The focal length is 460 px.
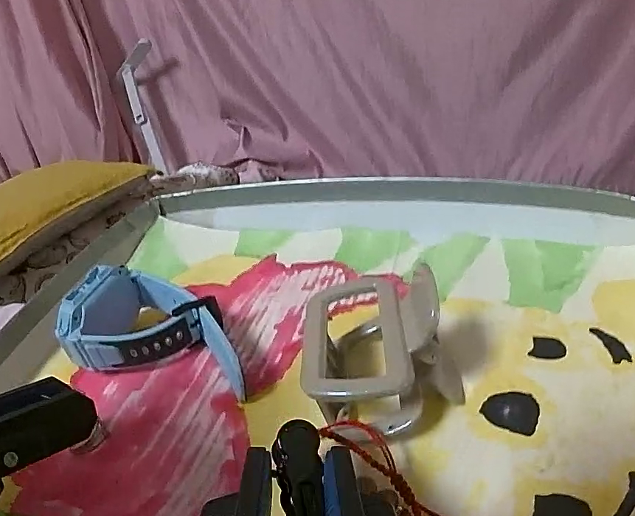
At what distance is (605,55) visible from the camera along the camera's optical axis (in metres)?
0.764

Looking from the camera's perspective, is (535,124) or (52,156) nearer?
(535,124)

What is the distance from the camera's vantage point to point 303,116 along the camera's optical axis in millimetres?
1137

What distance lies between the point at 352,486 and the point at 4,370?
206mm

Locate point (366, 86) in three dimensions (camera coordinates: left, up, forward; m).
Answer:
(-0.120, 0.417, 1.038)

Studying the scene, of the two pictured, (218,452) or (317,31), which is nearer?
(218,452)

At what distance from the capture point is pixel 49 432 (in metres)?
0.117

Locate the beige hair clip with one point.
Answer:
(372,352)

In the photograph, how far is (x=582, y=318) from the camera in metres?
0.182

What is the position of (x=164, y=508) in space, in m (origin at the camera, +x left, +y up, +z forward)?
(0.052, -0.084, 0.131)

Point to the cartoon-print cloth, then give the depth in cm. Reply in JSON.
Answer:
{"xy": [617, 424], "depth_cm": 13.0}

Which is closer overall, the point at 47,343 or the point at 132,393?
the point at 132,393

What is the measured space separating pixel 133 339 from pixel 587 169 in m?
1.045

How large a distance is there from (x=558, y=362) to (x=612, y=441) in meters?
0.043

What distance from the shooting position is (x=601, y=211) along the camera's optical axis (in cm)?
22.4

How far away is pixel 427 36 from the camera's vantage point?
36.02 inches

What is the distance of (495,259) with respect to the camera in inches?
9.11

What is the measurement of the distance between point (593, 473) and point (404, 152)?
104.0 centimetres

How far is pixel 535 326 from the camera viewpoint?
18.2 centimetres
